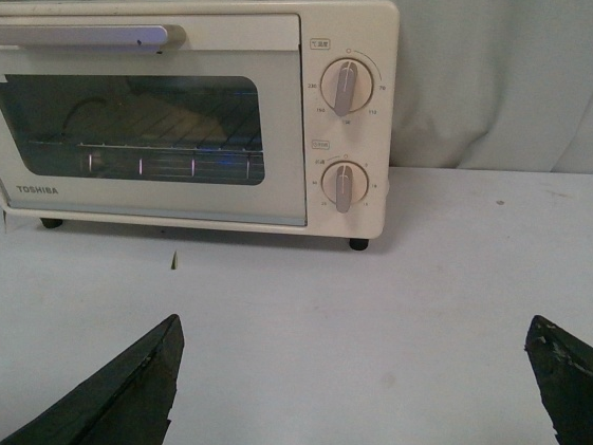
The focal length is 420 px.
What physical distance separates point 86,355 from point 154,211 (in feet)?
0.448

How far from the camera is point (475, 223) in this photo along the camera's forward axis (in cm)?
43.0

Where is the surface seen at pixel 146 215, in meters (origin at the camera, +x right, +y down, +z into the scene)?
(-0.135, -0.007, 0.384)

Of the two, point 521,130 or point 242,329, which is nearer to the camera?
point 242,329

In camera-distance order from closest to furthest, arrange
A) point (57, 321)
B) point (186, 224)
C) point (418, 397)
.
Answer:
point (418, 397), point (57, 321), point (186, 224)

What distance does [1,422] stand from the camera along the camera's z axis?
0.826 ft

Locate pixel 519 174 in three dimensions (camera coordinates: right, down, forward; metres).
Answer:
(0.284, -0.061, 0.524)

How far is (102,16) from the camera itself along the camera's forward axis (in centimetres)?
29.8

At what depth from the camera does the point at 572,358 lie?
80mm

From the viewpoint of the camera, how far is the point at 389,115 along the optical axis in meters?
0.299

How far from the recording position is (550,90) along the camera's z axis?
0.461 meters

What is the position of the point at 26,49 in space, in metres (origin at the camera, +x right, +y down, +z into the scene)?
(-0.201, -0.129, 0.321)

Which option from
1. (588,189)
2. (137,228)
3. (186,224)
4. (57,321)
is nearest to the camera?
(57,321)

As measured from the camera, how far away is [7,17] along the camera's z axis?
315 millimetres

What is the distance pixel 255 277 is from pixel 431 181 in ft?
0.890

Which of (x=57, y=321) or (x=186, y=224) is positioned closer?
(x=57, y=321)

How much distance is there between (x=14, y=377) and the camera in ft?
0.918

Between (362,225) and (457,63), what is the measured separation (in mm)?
248

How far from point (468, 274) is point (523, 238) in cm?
9.1

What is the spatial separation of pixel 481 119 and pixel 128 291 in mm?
427

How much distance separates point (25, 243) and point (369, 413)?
1.194 ft

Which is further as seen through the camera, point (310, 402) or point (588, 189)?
point (588, 189)

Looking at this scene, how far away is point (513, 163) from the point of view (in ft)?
1.717
